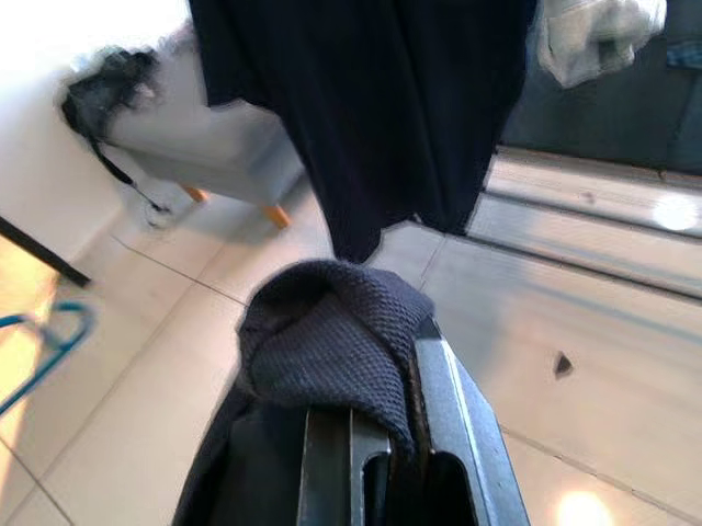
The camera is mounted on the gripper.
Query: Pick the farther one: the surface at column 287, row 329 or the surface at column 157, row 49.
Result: the surface at column 157, row 49
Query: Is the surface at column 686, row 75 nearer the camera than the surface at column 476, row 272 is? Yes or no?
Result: no
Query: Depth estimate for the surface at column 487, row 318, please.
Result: 83.0 cm
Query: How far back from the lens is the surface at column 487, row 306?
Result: 83.9 cm
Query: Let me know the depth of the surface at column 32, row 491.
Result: 101.1 cm
